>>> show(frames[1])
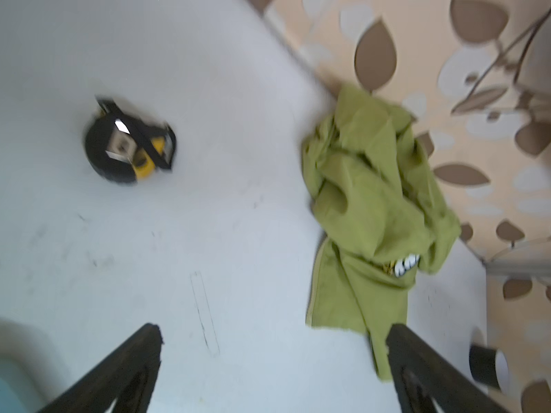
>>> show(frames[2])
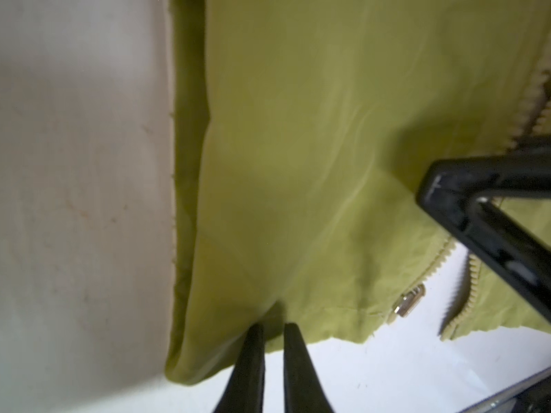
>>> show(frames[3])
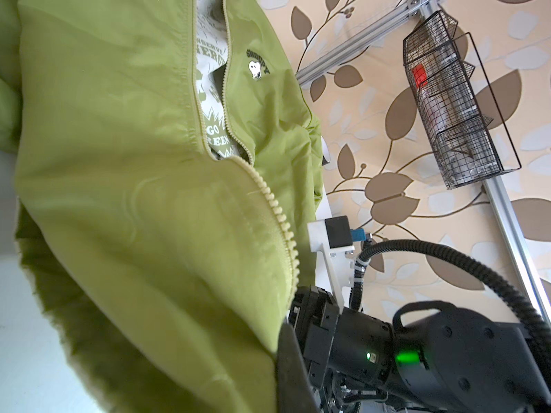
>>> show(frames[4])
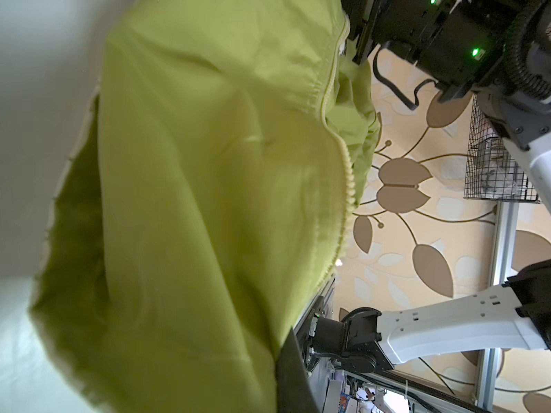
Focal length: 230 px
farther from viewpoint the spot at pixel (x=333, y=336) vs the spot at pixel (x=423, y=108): The spot at pixel (x=423, y=108)
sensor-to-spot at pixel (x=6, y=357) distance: 81 millimetres
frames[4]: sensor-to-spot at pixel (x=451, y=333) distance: 321 millimetres
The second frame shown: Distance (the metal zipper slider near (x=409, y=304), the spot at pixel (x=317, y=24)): 132 millimetres
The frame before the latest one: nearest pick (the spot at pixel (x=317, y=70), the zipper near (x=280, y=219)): The zipper near (x=280, y=219)
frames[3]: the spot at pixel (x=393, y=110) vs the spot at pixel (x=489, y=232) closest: The spot at pixel (x=489, y=232)
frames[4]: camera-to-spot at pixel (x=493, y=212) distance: 591 millimetres
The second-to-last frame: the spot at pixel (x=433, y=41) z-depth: 622 millimetres
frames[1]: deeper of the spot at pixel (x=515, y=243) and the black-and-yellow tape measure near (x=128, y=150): The spot at pixel (x=515, y=243)
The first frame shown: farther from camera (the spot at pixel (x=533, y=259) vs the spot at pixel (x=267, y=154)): The spot at pixel (x=533, y=259)
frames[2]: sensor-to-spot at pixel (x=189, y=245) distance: 78 millimetres
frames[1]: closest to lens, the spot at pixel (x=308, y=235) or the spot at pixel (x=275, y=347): The spot at pixel (x=275, y=347)
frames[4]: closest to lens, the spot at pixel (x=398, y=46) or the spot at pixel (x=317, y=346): The spot at pixel (x=398, y=46)
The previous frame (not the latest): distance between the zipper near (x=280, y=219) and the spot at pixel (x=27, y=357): 170 millimetres
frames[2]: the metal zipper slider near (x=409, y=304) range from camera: 127 millimetres
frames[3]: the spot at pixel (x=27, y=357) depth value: 134 millimetres
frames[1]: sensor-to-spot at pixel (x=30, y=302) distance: 189 millimetres
